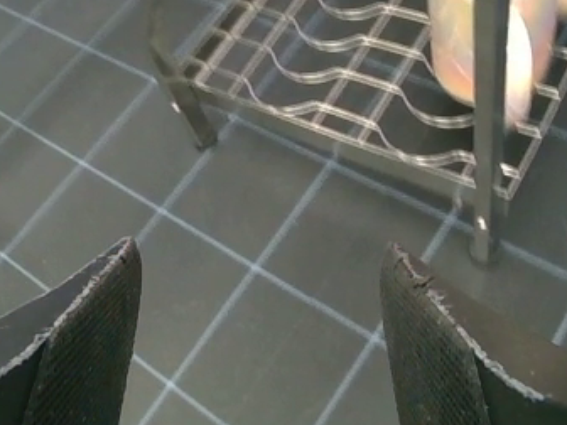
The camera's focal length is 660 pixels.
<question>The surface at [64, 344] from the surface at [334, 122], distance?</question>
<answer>48.7cm</answer>
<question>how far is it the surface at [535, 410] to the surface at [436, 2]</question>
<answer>40.4cm</answer>
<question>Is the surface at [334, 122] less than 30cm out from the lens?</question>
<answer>no</answer>
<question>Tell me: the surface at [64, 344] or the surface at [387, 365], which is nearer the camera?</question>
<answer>the surface at [64, 344]</answer>
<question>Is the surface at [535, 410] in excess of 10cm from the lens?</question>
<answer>no</answer>
